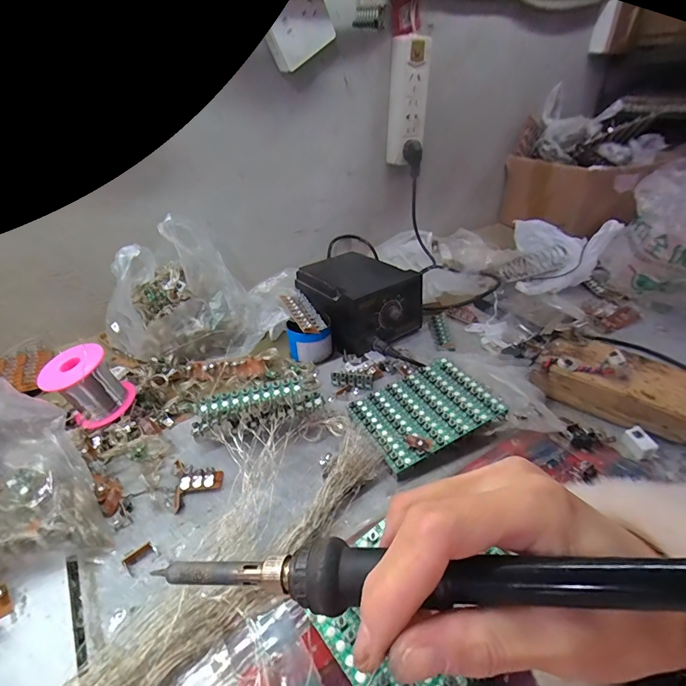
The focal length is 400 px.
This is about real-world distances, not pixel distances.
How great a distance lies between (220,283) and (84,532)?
0.982ft

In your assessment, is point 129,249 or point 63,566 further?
point 129,249

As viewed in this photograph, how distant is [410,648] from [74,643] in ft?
0.88

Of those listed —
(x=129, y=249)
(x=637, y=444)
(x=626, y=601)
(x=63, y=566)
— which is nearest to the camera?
(x=626, y=601)

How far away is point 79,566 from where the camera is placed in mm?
302

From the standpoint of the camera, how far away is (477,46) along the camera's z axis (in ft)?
1.96

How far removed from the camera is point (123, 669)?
0.23 metres

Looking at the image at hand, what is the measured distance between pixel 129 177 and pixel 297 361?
0.980 feet

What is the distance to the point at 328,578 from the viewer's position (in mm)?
131

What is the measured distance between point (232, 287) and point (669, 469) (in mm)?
510

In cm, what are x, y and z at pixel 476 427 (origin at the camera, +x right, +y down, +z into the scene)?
(12.6, 8.0, 38.0)

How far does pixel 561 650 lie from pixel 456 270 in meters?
0.65

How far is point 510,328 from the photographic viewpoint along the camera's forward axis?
54.8 cm

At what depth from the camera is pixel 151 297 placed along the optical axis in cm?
49.8

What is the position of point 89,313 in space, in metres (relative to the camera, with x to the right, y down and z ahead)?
(-0.338, -0.039, 0.537)

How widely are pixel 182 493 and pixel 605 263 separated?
64.8 cm

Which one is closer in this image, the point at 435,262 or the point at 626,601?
the point at 626,601

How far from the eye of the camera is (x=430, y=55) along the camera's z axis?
1.888 feet

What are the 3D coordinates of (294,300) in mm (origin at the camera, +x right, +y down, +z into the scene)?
(-64, -55, 527)

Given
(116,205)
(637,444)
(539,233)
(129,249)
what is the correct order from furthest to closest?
(539,233) > (116,205) > (129,249) > (637,444)

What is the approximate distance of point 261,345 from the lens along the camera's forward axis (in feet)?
1.79

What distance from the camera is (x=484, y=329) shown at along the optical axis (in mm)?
531

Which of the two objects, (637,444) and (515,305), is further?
(515,305)
